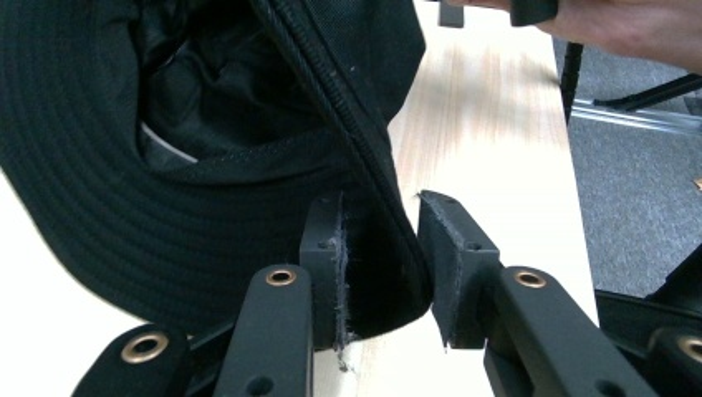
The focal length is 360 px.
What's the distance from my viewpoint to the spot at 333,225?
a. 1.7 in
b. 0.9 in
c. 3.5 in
c
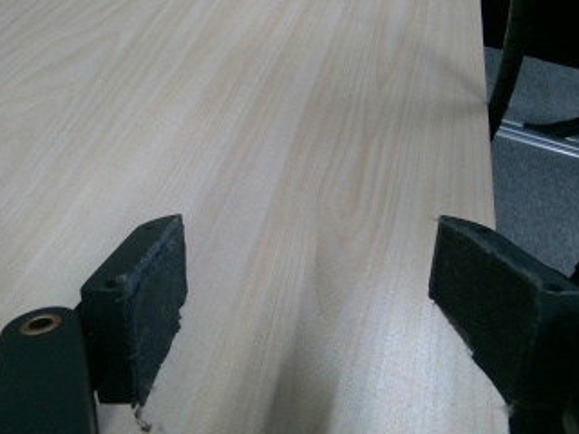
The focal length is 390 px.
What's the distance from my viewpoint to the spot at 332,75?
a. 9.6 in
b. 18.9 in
a
